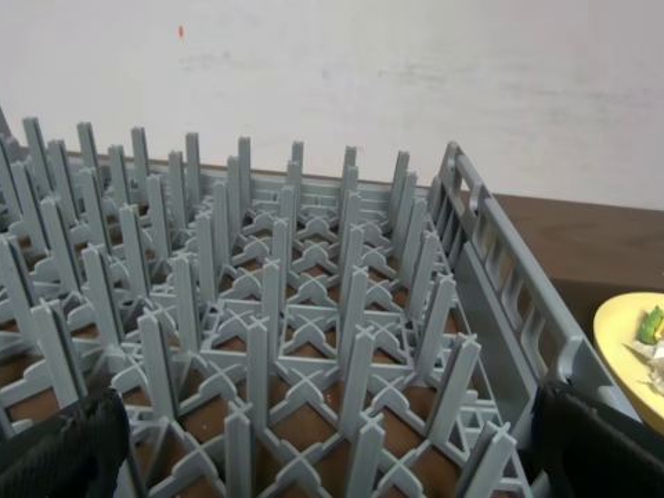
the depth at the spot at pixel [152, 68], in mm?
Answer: 553 mm
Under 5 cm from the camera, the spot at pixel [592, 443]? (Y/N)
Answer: N
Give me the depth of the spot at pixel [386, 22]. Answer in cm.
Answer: 52.1 cm
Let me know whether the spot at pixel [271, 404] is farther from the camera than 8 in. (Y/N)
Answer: Y
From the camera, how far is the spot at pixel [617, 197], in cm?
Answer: 62.2 cm
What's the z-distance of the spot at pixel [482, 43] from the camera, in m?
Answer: 0.528 m
